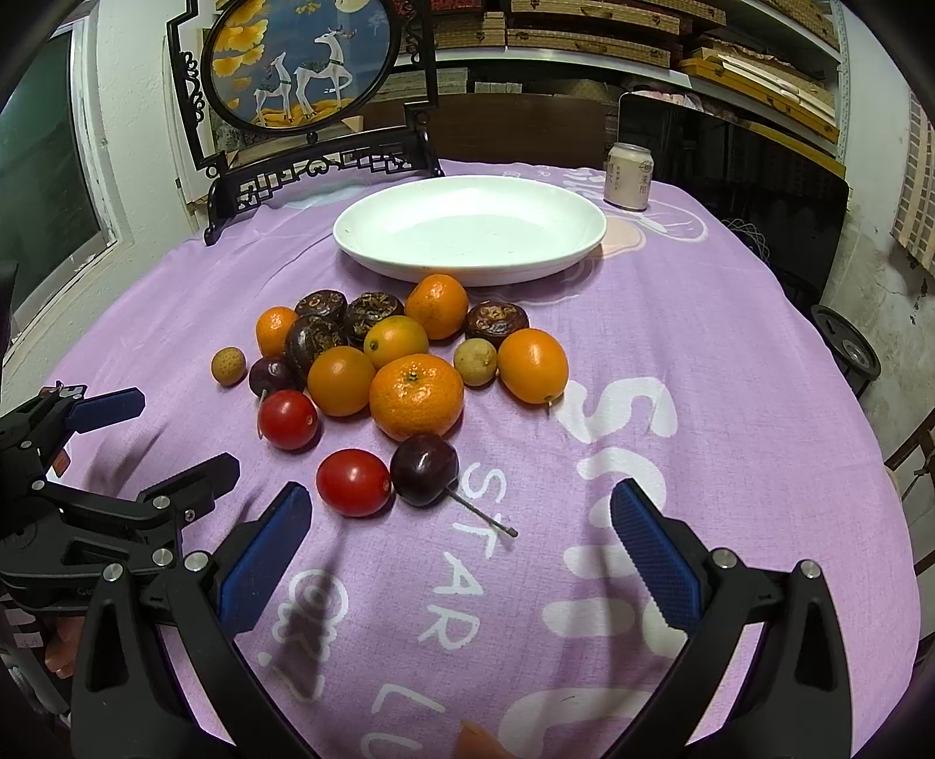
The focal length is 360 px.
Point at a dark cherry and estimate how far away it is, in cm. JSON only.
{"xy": [423, 465], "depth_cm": 14.1}
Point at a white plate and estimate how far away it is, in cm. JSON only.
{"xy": [482, 230], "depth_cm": 34.0}
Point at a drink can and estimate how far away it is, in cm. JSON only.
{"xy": [631, 164], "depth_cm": 36.9}
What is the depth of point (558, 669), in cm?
9.7
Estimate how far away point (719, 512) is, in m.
0.130
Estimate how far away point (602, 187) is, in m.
0.486
